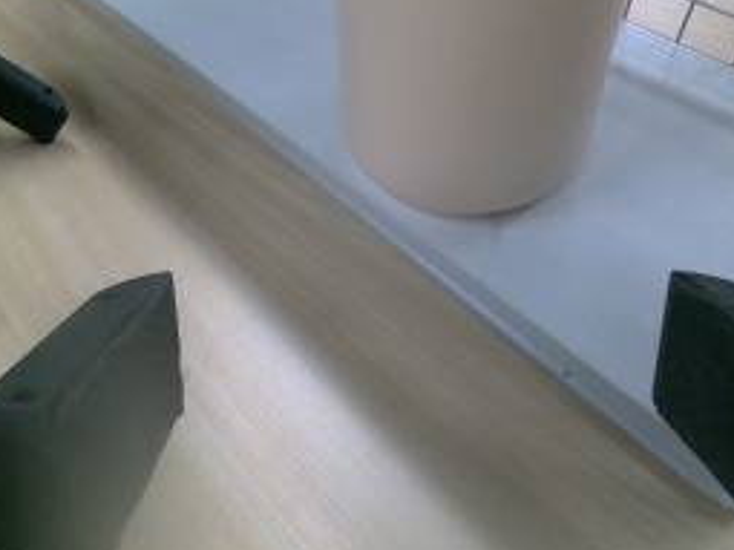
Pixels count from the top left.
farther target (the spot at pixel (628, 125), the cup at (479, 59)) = the spot at pixel (628, 125)
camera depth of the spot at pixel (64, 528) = 7 cm
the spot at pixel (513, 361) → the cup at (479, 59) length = 9 cm
